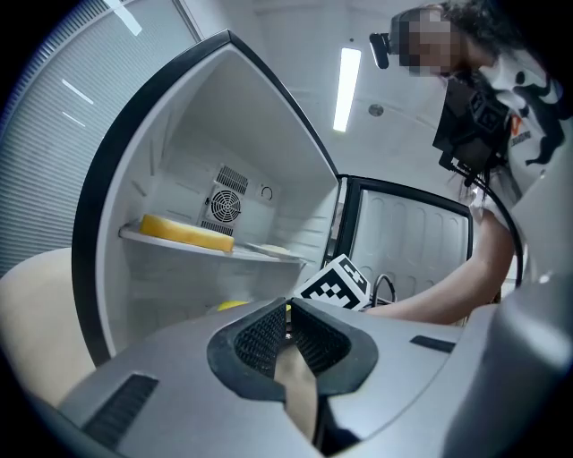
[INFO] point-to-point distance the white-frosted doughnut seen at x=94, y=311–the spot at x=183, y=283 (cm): Not in view
[INFO] the yellow block seen at x=186, y=233 depth estimate (cm): 12.9
